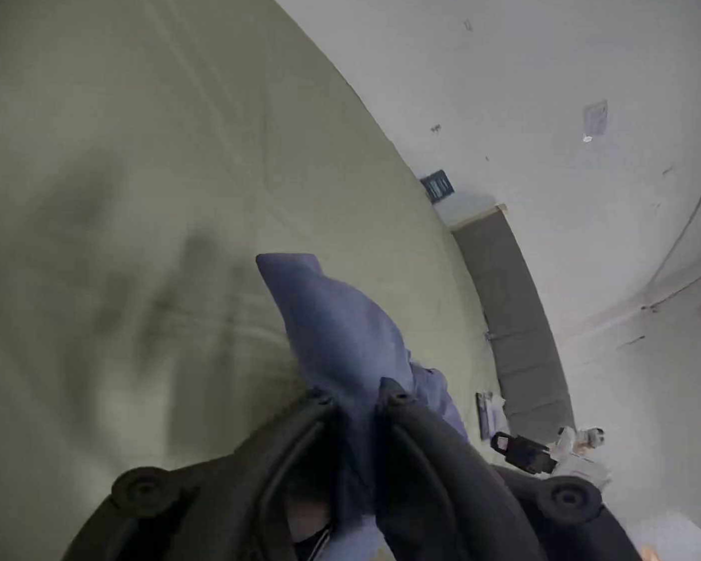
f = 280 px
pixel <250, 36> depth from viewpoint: 13.6 in
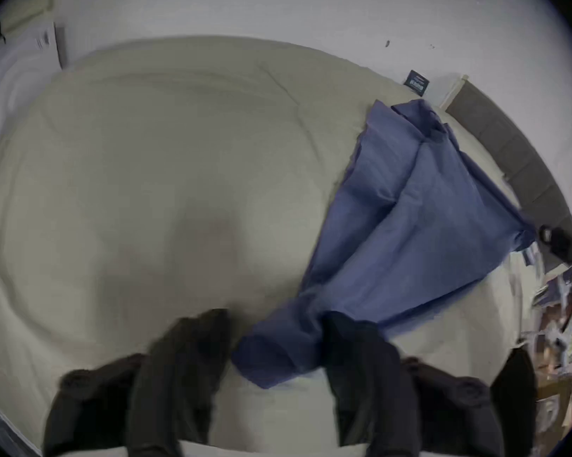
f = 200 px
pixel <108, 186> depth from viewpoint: 4.4 in
